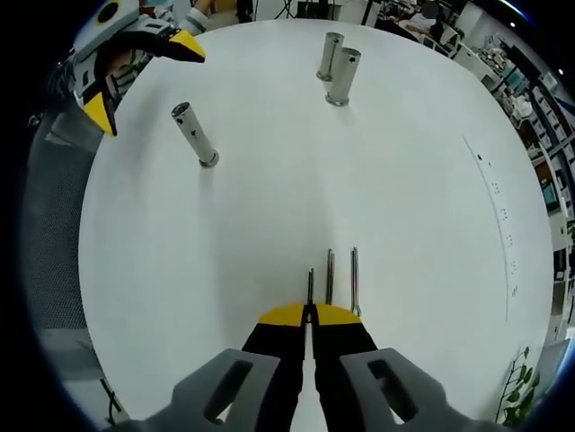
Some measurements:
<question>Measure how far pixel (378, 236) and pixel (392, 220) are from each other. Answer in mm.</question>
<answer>About 19 mm apart.</answer>
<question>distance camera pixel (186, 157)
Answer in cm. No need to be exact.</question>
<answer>About 15 cm.</answer>
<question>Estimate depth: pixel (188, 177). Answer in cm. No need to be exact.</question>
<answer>About 14 cm from the camera.</answer>
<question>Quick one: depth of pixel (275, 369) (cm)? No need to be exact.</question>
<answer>It's about 5 cm away.</answer>
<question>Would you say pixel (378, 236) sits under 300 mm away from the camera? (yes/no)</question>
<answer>Yes</answer>
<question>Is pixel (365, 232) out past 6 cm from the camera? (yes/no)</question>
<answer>Yes</answer>
